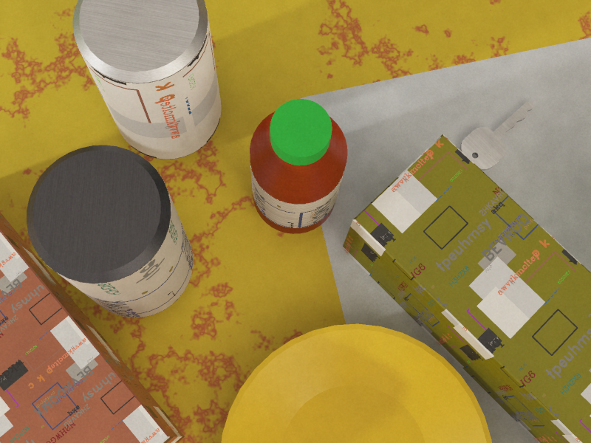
Checking: how far is the surface at (13, 235) from my camera right now? Roughly is fine.
Answer: 46 cm
What's the distance to the can located at (153, 71) from the camera position? Roughly is fine.
Answer: 39 cm
Estimate the extra distance from the camera to the key located at (491, 140) compared with the surface at (572, 272). Roughly is fine.
Answer: 9 cm
What distance separates the bottle located at (297, 166) from the camera? Roughly is fine.
Answer: 41 cm
Of the surface at (398, 287) and the surface at (57, 191), which lies nearer to the camera?
Answer: The surface at (57, 191)
Looking at this photo, is the surface at (247, 131) farther from the camera than the surface at (65, 342)?
Answer: Yes
